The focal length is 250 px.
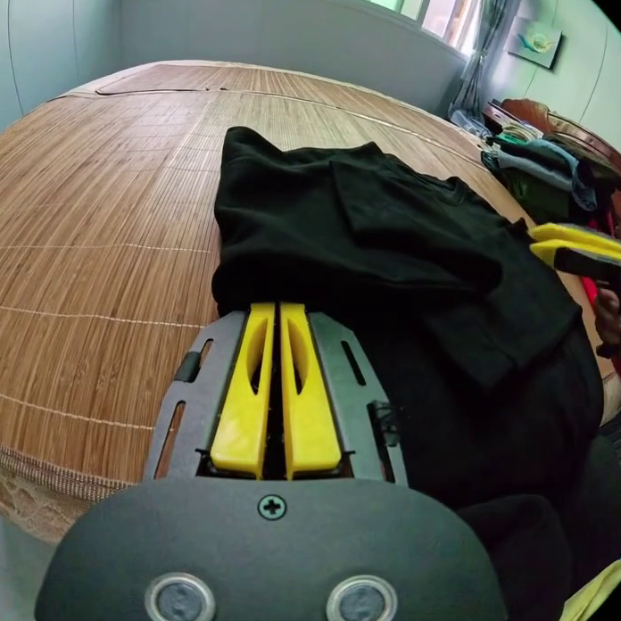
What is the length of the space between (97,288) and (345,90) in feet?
5.78

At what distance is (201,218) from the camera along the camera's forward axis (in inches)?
11.53

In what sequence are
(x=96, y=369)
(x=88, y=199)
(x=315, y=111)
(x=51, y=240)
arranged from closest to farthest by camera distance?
(x=96, y=369) < (x=51, y=240) < (x=88, y=199) < (x=315, y=111)

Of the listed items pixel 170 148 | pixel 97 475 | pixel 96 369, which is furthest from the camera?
pixel 170 148

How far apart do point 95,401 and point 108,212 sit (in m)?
0.26

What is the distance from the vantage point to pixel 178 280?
0.773 feet

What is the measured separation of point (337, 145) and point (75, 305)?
2.056 feet

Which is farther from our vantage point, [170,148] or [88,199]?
[170,148]

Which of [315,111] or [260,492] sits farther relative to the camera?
[315,111]

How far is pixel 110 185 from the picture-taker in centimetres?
28.4

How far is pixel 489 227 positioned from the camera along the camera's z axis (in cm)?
55.2

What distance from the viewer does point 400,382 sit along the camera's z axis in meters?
0.24

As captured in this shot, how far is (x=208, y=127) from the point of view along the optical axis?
1.505 ft

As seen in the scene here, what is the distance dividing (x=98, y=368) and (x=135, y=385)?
40mm

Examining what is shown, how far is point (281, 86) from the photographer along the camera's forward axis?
2.913ft

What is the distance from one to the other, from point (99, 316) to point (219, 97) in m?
0.84

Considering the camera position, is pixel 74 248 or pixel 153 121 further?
pixel 153 121

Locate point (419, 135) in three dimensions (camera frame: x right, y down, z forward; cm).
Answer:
(53.0, -78.8, 94.2)

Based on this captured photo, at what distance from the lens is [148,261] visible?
237 mm

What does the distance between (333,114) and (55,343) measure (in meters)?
0.97

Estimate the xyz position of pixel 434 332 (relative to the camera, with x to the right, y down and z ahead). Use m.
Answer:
(0.139, 0.024, 0.264)

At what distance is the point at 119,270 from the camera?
218mm

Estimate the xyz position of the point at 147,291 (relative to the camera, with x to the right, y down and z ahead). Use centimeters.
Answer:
(-16.4, -2.0, 21.9)
